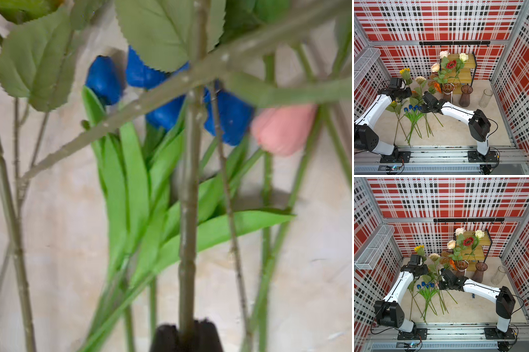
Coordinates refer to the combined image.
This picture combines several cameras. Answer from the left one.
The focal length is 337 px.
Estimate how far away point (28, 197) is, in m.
0.351
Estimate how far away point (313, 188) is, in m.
0.234
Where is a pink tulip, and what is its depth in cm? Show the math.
Pixel: (283, 128)
Edge pixels: (252, 134), (311, 128)
Size in the image = sqrt((311 - 252)^2 + (134 - 128)^2) = 59 px
Real size ≈ 3.7 cm
Distance = focal length * real size / size in the image = 337 * 3.7 / 59 = 21.1 cm
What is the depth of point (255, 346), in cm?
23.4
